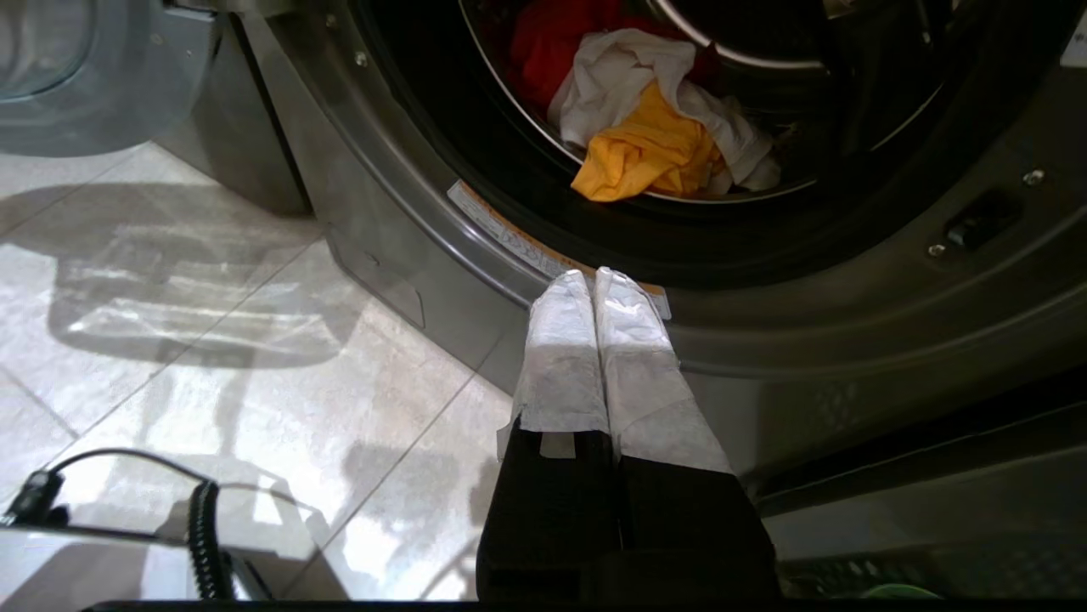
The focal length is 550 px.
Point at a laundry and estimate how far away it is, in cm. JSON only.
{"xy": [653, 119], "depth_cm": 53.3}
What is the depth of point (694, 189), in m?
0.536
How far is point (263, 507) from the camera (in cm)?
68.9
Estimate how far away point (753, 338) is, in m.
0.450
